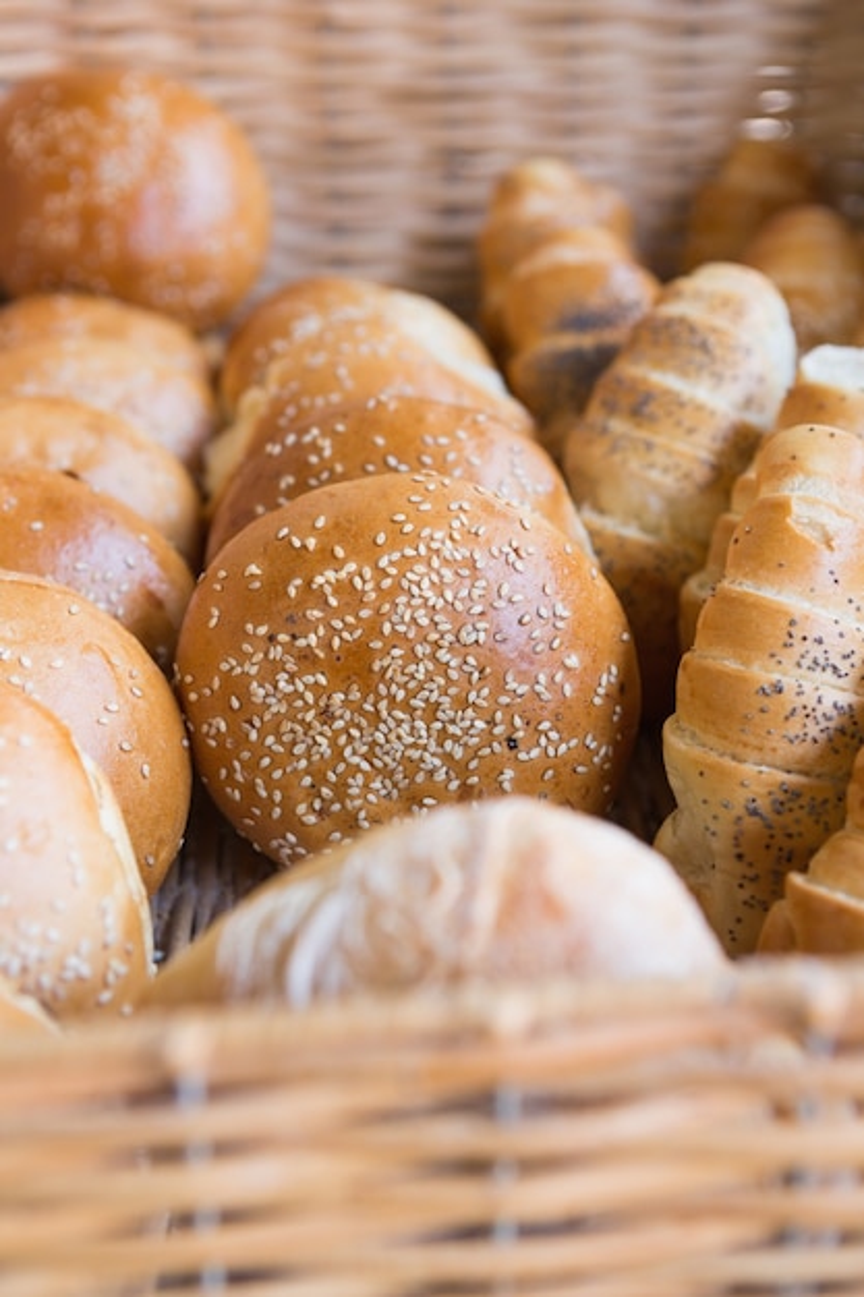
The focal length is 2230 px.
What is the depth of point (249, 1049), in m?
0.340
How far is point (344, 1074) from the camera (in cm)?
34.1
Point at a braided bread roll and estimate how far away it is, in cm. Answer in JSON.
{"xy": [676, 442], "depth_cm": 56.1}
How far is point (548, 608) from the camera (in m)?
0.495
